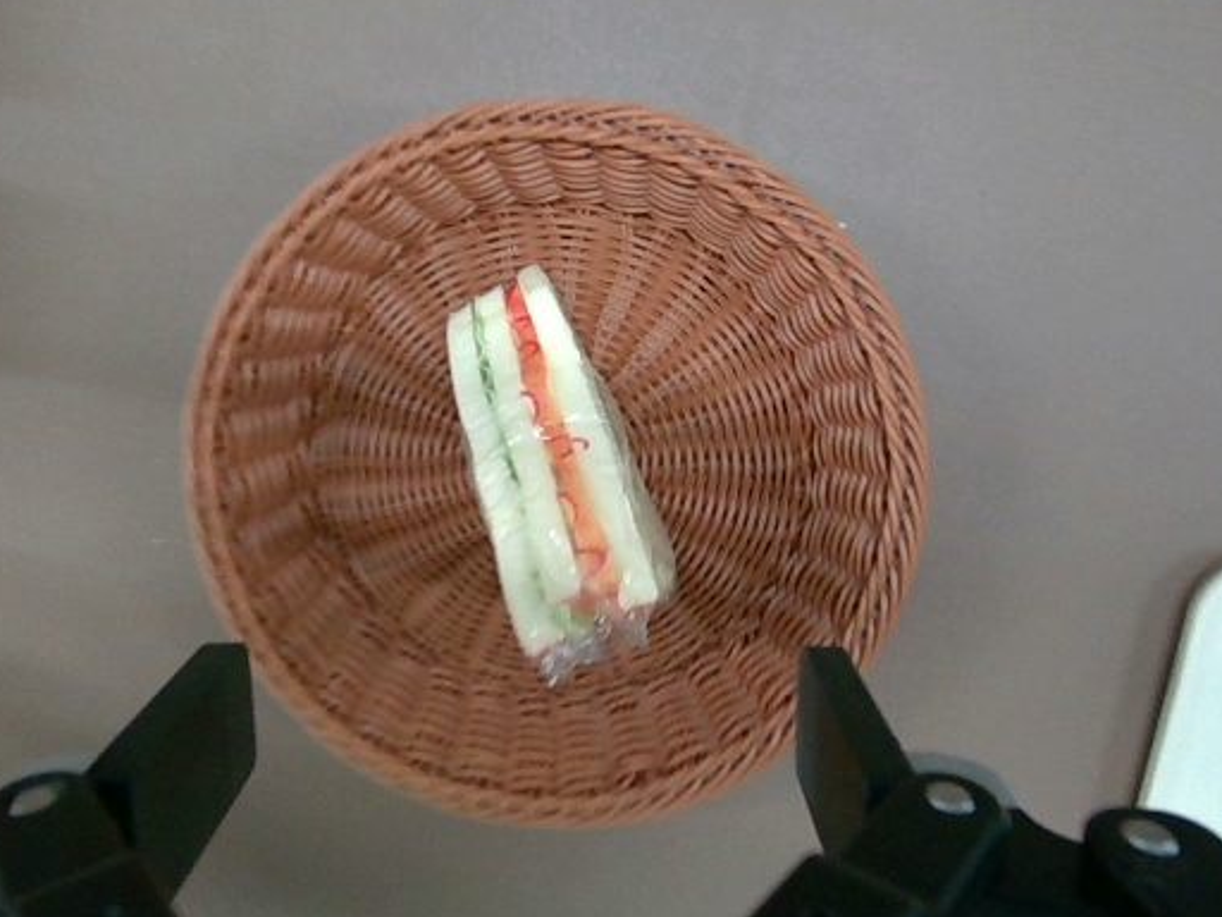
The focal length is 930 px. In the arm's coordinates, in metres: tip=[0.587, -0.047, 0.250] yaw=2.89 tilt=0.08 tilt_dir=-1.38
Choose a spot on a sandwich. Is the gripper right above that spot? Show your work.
Sandwich: pixel (554, 471)
Going straight down, the gripper lands at: (578, 479)
Gap right in the picture ~ -0.008 m
Gap up in the picture ~ 0.001 m
Picture right, in the arm's axes = (cos(yaw), sin(yaw)) = (cos(2.89), sin(2.89)) = (-0.969, 0.249)
Picture up, in the arm's axes = (-sin(yaw), cos(yaw)) = (-0.249, -0.969)
Move = gap right * picture right + gap up * picture up = -0.008 * (-0.969, 0.249) + 0.001 * (-0.249, -0.969) = (0.008, -0.003) m
Goal = tip + move = (0.587, -0.047) + (0.008, -0.003) = (0.595, -0.050) m
Distance to move = sqrt(0.008**2 + (-0.003)**2) = 0.009 m
Lined up (within 0.02 m)? 0.009 < 0.02, so yes
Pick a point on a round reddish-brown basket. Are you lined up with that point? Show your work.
Round reddish-brown basket: pixel (306, 399)
Going straight down, the gripper lands at: (578, 479)
Gap right in the picture ~ -0.123 m
Gap up in the picture ~ 0.015 m
Picture right, in the arm's axes = (cos(yaw), sin(yaw)) = (cos(2.89), sin(2.89)) = (-0.969, 0.249)
Picture up, in the arm's axes = (-sin(yaw), cos(yaw)) = (-0.249, -0.969)
Move = gap right * picture right + gap up * picture up = -0.123 * (-0.969, 0.249) + 0.015 * (-0.249, -0.969) = (0.115, -0.045) m
Goal = tip + move = (0.587, -0.047) + (0.115, -0.045) = (0.702, -0.092) m
Distance to move = sqrt(0.115**2 + (-0.045)**2) = 0.123 m
Lined up (within 0.02 m)? 0.123 >= 0.02, so no
